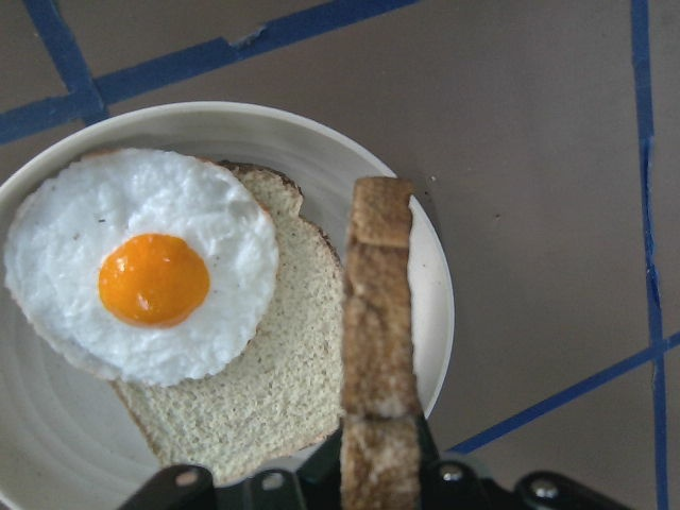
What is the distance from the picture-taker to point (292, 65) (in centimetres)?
19.3

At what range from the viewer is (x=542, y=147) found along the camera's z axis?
239 mm

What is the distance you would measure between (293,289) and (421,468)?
0.100m

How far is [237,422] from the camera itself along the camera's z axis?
213 millimetres

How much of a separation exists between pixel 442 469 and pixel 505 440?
0.205 metres

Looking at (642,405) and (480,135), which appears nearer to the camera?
(480,135)

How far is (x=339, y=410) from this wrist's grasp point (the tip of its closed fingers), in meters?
0.068

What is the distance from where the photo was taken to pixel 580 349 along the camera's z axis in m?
0.289

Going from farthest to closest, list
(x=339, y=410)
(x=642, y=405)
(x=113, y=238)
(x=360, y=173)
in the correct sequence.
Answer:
(x=642, y=405) → (x=339, y=410) → (x=360, y=173) → (x=113, y=238)

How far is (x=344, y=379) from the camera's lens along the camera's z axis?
0.120m

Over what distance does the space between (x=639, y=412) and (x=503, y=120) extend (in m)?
0.227

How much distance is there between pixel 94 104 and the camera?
0.178m

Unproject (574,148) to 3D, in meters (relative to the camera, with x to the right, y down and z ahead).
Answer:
(0.114, -0.052, 0.244)

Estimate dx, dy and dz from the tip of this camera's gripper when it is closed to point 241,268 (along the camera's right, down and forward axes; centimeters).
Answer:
(-5.0, -5.4, 2.4)

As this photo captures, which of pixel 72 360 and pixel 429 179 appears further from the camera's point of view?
pixel 429 179

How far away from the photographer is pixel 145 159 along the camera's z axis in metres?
0.167

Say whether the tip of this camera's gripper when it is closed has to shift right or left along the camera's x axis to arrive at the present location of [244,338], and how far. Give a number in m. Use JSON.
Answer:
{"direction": "left", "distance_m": 0.051}

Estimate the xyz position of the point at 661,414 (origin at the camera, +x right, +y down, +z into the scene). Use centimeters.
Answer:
(21.4, 11.1, 33.1)

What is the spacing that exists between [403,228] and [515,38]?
0.138 meters

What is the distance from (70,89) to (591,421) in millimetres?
333

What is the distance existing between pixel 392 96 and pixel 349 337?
0.410 feet

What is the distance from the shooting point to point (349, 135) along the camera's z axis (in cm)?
20.9

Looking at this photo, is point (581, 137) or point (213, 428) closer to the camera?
point (213, 428)

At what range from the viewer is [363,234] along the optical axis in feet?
0.425

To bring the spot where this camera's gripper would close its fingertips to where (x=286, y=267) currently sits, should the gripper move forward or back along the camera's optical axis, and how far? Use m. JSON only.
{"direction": "forward", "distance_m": 0.039}

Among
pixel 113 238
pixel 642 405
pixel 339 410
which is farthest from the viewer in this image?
pixel 642 405

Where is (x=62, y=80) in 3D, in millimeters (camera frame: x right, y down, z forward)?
(-100, -61, 173)
